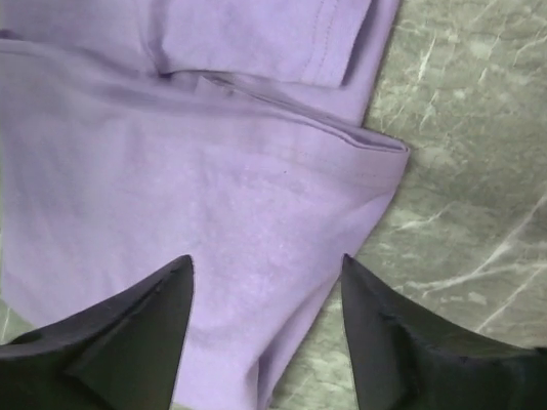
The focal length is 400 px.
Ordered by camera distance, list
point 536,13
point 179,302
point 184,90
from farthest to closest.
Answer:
point 184,90, point 536,13, point 179,302

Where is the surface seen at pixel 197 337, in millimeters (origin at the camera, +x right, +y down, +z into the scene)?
(-45, 78, 235)

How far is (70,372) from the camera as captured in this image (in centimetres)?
6.3

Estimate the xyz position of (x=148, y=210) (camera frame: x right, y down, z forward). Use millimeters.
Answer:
(-74, 3, 240)

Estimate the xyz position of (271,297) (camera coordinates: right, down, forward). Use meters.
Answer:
(-0.001, 0.051, 0.221)

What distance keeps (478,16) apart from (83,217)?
24.3cm

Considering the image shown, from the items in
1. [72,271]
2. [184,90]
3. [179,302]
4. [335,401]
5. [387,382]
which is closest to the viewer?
[387,382]

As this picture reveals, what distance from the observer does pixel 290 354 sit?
23.6 centimetres

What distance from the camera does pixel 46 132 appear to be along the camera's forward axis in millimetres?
265

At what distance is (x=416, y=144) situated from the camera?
0.187 metres

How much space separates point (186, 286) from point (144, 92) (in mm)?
136

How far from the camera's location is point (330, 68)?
18.4 centimetres

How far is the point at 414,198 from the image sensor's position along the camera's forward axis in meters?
0.195

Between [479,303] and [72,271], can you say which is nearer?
[479,303]

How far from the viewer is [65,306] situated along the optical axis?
280mm

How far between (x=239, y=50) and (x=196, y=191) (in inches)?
3.05

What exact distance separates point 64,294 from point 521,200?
283mm

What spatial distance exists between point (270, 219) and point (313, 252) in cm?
2.9

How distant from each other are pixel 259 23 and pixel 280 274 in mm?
128

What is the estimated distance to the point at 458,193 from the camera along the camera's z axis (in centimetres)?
18.7

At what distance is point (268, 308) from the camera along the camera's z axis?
220mm

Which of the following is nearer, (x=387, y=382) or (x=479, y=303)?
(x=387, y=382)
